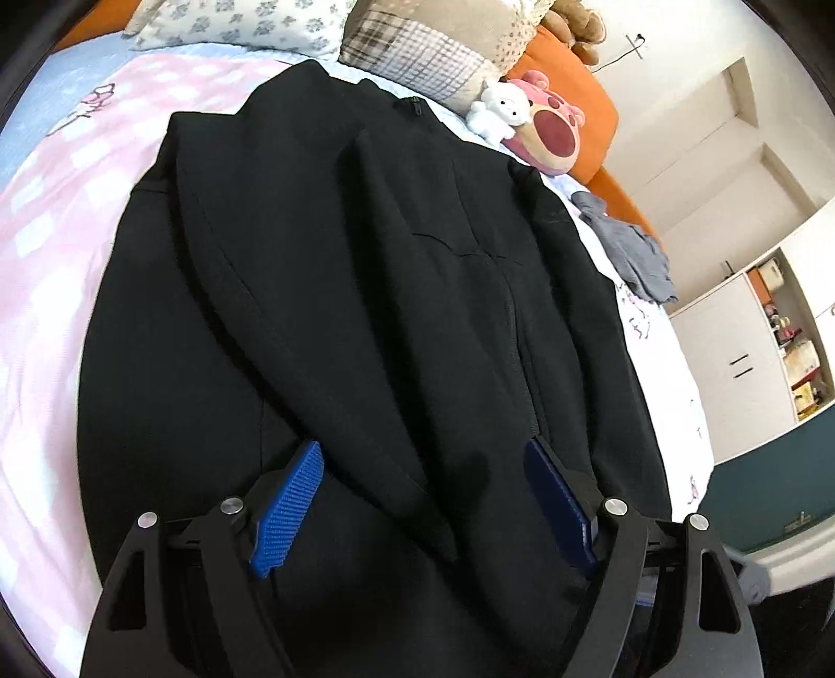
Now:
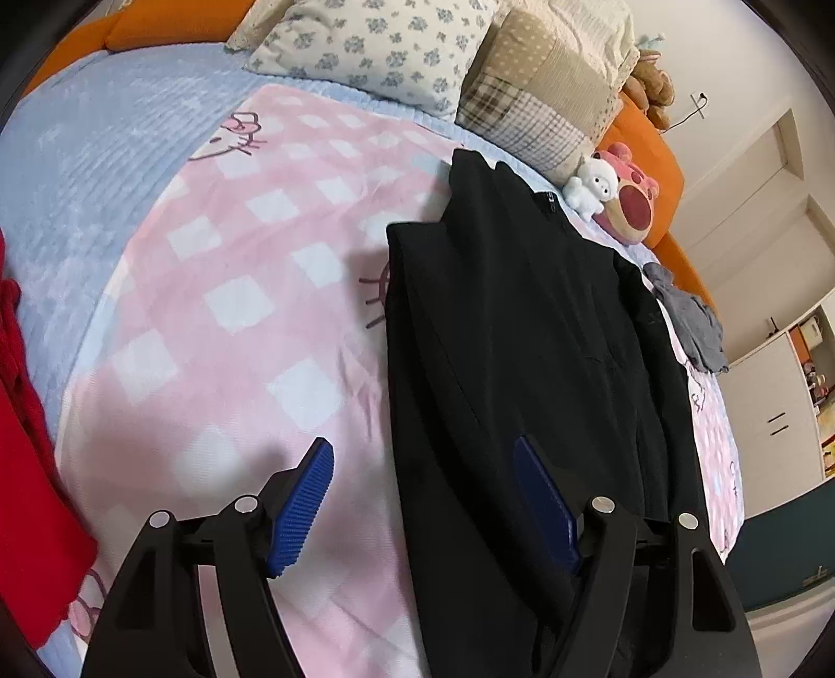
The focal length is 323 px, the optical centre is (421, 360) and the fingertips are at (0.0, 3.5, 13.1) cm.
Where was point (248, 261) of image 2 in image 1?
[52, 199]
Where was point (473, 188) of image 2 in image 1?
[290, 86]
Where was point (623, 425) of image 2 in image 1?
[484, 316]
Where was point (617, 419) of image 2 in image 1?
[471, 306]
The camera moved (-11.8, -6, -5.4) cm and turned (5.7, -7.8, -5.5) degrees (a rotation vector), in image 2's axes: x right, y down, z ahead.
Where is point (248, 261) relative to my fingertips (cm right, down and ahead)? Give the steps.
Same point in image 1: (52, 199)
Lens distortion: too large to triangulate
Depth ~ 17.4 cm
Right of the camera ~ -10.8 cm
Down from the camera ~ -6.2 cm
Offset = (right, down, depth) - fingertips = (-10.8, -6.2, 17.4) - (0.0, 3.5, 13.1) = (-10.8, -9.7, 4.3) cm
Between the fingers? no
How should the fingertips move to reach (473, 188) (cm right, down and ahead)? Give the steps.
Same point in image 1: (290, 86)
Lens distortion: too large to triangulate
Depth ~ 28.2 cm
Right of the camera ~ 5.1 cm
Down from the camera ~ -16.9 cm
Offset = (right, down, depth) - fingertips = (5.1, -16.9, 28.2) - (0.0, 3.5, 13.1) = (5.1, -20.4, 15.1) cm
Between the fingers? no
